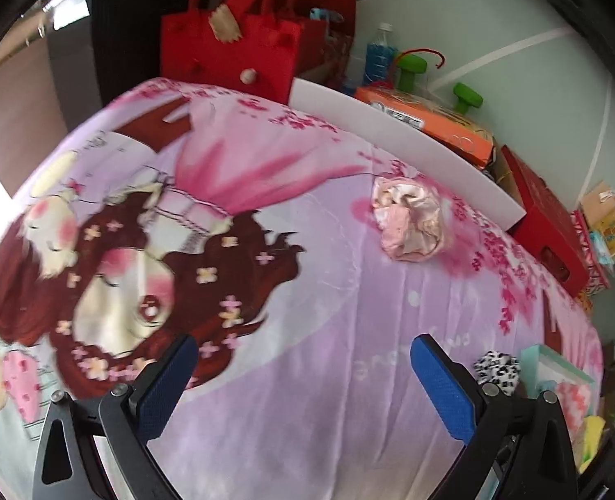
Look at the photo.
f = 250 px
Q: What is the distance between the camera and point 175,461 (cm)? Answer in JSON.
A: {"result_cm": 9.5}
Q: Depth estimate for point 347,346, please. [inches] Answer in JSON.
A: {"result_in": 6.4}
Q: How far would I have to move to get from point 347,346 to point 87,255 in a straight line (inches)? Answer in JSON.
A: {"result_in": 8.2}
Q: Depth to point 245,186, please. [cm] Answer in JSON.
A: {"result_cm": 21.2}
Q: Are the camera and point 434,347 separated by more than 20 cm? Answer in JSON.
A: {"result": false}
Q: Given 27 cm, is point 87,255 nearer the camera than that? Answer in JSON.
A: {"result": true}
